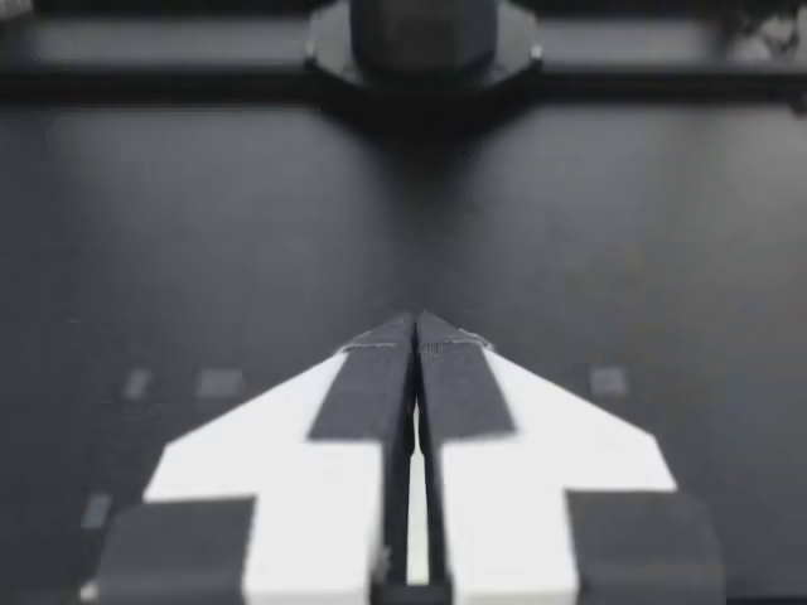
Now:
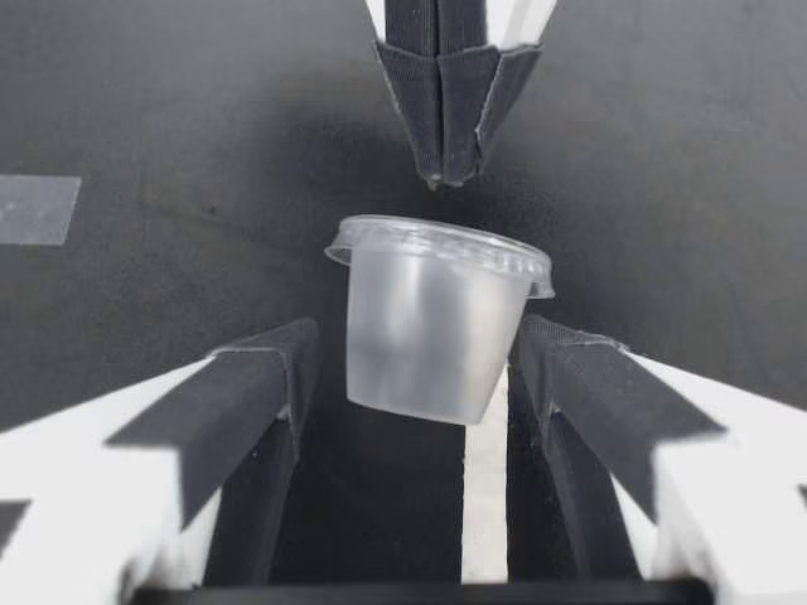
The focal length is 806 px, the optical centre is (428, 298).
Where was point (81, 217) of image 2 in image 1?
[244, 388]
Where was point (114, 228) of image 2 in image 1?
[258, 391]
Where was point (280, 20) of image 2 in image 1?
[325, 307]
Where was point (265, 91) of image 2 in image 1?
[320, 336]
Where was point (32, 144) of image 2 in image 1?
[220, 361]
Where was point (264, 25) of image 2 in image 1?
[318, 310]
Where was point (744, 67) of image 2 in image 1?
[529, 314]
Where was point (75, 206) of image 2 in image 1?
[241, 384]
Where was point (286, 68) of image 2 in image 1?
[329, 326]
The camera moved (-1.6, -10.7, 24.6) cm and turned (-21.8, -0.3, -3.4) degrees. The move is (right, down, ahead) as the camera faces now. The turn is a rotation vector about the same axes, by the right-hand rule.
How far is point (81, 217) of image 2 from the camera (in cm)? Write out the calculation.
Same point in image 1: (244, 388)
Lens distortion: small
With the camera's turn undone = (244, 388) rotated by (21.8, 0.3, 3.4) degrees = (247, 64)
Shift in x = 247 - 81 = 166 px
Pixels from centre = 247 - 428 = -181 px
Depth = (focal length * move right - pixels from centre * move ahead) / shift = (806 * (-1.6) - (-181) * 24.6) / 166 = (-1289.6 - (-4452.6)) / 166 = 3163 / 166 = 19.1 cm
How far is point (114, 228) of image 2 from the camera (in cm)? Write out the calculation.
Same point in image 1: (258, 391)
Lens distortion: small
With the camera's turn undone = (258, 391) rotated by (21.8, 0.3, 3.4) degrees = (261, 68)
Shift in y = 68 - 228 = -160 px
Pixels from centre = 68 - 298 = -230 px
Depth = (focal length * move down - pixels from centre * move ahead) / shift = (806 * (-10.7) - (-230) * 24.6) / (-160) = (-8624.2 - (-5658)) / (-160) = -2966.2 / (-160) = 18.5 cm
